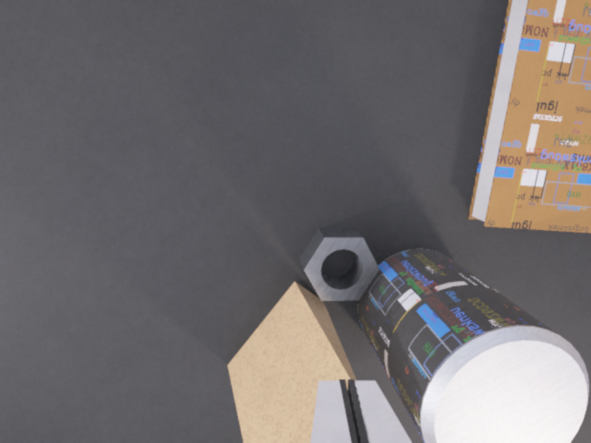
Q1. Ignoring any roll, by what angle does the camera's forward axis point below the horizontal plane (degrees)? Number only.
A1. 74

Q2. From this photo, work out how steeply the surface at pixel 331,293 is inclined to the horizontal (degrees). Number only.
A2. 1

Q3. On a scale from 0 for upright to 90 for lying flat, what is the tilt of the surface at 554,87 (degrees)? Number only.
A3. 90

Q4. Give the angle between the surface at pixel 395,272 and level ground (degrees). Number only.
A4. 90

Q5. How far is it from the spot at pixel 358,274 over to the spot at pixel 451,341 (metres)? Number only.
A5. 0.086

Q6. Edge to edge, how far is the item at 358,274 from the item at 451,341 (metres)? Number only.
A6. 0.004

